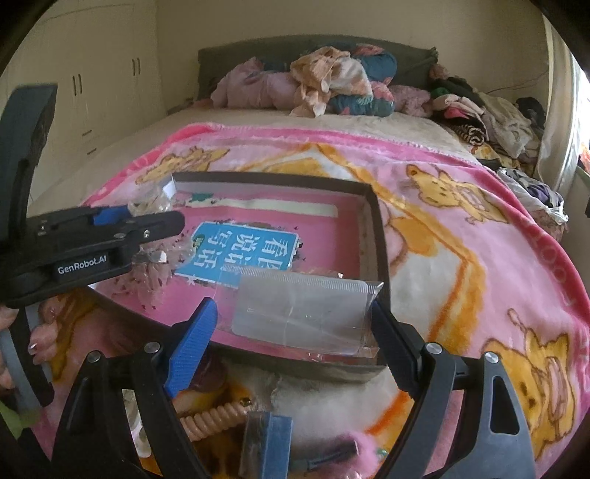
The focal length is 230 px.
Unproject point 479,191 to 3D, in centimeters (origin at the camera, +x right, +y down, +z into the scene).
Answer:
(39.7, -10.8, 35.2)

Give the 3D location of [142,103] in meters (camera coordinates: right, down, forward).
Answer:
(-1.721, -1.578, 1.779)

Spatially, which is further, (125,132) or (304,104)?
(125,132)

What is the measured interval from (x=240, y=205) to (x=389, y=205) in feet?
0.69

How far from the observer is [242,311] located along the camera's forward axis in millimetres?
116

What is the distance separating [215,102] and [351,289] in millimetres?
1620

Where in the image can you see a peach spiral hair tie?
(214, 420)

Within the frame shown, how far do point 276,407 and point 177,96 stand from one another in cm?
294.6

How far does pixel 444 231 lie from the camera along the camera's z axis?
0.830ft

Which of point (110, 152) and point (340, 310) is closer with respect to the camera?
point (340, 310)

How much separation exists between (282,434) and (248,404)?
3.3cm

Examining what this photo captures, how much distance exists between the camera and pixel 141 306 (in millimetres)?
167

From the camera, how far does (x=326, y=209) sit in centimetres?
28.4

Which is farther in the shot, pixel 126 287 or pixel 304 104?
pixel 304 104

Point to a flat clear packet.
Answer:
(302, 313)

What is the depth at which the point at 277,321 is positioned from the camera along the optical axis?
4.30 inches

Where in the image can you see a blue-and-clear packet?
(266, 442)

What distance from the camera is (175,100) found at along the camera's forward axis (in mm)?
2032

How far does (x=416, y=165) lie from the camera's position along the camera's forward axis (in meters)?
0.41

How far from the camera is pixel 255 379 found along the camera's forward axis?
136mm
